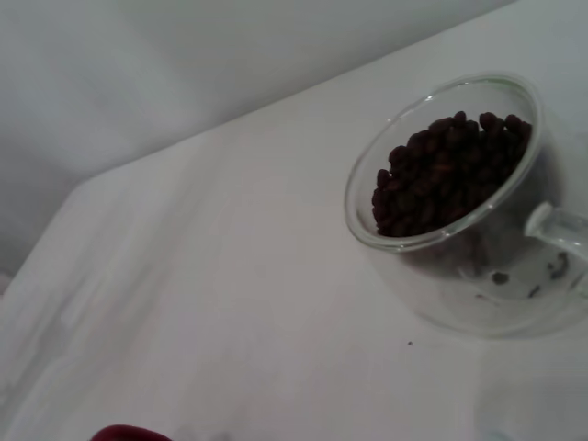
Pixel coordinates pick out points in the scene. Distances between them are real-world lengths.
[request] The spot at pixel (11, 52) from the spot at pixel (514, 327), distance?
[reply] Approximately 64.9 cm
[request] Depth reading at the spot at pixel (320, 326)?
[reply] Approximately 33.8 cm
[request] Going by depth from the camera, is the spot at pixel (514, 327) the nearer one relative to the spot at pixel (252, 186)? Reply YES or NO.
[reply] YES
